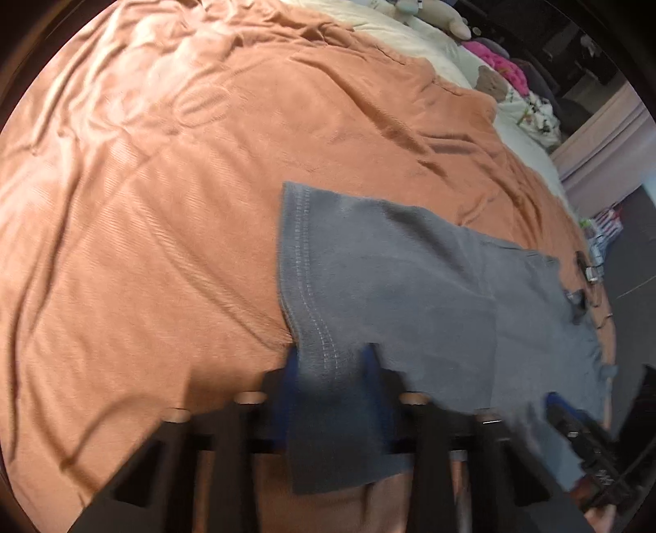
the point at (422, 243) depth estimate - 18.0 centimeters.
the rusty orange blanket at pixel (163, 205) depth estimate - 12.7 centimeters.
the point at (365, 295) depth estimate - 14.5 centimeters.
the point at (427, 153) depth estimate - 22.3 centimeters.
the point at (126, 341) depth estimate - 9.4 centimeters.
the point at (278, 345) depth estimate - 12.4 centimeters.
